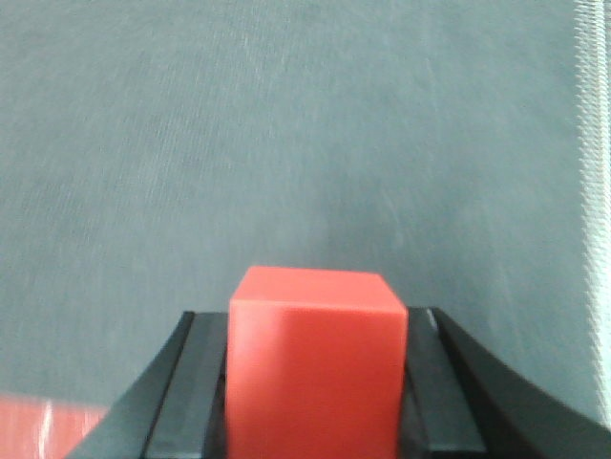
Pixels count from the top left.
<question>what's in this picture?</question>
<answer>A red block-like object between dark gripper fingers, above a dark grey-green surface with a pale strip along the right side and a bit of red at the bottom left.</answer>
<question>Please report the distance between the lens and the point at pixel column 315, row 367. Use m.</question>
<answer>0.089 metres</answer>
<question>What is the Euclidean distance between pixel column 511, row 73 and the point at pixel column 315, row 367? Use m.</question>
<answer>0.280 metres</answer>
<question>How far back from the lens is pixel column 211, row 116? Use m.</question>
<answer>0.284 metres</answer>
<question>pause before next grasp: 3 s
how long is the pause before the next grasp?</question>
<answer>3 s</answer>
<question>How far is pixel column 451, row 38 from me, looking through this camera? Use m.</question>
<answer>0.312 metres</answer>
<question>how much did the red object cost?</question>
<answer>Can't tell its price from a photo.</answer>
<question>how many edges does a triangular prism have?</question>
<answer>9 edges</answer>
